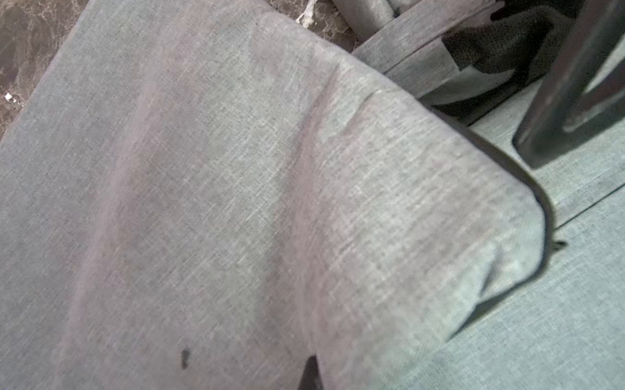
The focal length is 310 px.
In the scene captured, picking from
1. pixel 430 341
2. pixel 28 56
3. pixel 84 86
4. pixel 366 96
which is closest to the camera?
pixel 430 341

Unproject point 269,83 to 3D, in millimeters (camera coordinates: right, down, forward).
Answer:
(-18, -44, 133)

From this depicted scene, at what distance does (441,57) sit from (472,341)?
0.435 ft

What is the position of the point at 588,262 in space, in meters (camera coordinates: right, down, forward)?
(0.137, 0.031, 0.147)

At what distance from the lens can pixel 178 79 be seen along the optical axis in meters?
0.161

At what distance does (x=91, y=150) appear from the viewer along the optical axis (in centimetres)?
20.1

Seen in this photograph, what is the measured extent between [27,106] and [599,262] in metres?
0.351

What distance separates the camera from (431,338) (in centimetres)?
6.4

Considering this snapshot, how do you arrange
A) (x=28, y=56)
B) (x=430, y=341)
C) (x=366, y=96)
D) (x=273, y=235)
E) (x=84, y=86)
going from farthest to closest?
1. (x=28, y=56)
2. (x=84, y=86)
3. (x=273, y=235)
4. (x=366, y=96)
5. (x=430, y=341)

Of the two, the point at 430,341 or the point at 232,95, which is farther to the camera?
the point at 232,95

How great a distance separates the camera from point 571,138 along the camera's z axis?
0.284 ft

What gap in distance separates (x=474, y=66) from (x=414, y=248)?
0.357 ft

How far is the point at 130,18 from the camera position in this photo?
19.4 cm

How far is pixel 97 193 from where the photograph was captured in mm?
196

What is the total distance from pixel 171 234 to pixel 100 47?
0.458 feet

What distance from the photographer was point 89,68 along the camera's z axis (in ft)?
0.680

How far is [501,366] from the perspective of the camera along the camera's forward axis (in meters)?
0.153

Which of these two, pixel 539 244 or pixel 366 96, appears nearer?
pixel 539 244

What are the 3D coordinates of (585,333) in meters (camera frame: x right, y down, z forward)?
(0.134, 0.064, 0.146)

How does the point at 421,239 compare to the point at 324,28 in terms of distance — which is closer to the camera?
the point at 421,239

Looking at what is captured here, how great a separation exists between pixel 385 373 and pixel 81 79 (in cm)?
24.0

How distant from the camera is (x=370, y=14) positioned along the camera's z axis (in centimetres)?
16.0

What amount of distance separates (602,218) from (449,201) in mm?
135
